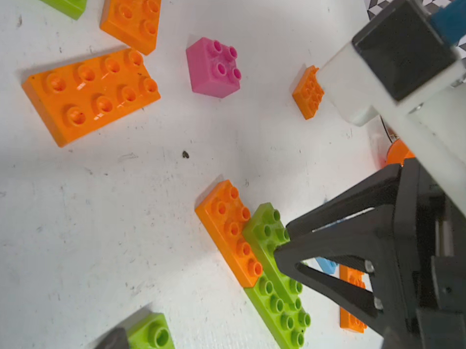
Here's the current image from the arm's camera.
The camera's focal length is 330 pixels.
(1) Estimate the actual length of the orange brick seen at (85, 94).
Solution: Best guess, 2.4 inches.
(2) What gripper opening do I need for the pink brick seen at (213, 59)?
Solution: I'd put it at 1.4 inches.
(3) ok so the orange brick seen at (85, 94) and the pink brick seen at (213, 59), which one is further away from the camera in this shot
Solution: the pink brick
